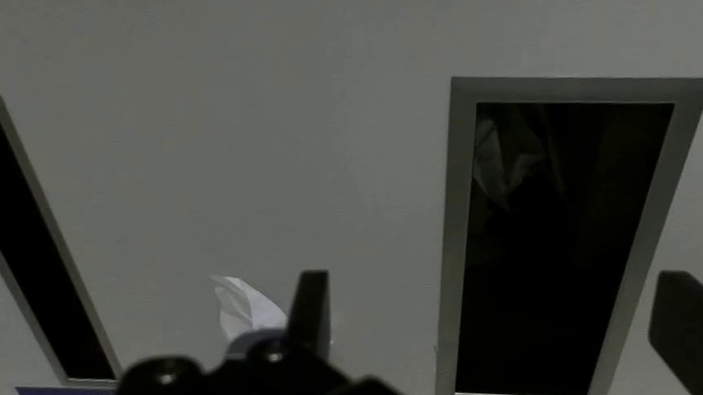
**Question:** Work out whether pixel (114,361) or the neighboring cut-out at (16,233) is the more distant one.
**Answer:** Pixel (114,361)

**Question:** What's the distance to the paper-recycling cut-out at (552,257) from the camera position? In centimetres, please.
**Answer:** About 46.2 centimetres

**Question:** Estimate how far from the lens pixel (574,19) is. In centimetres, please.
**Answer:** About 35.4 centimetres

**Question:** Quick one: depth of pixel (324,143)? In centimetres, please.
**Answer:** About 41.9 centimetres

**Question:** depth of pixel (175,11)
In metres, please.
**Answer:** About 0.375 metres

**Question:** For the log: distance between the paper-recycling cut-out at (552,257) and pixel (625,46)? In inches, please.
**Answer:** About 6.7 inches

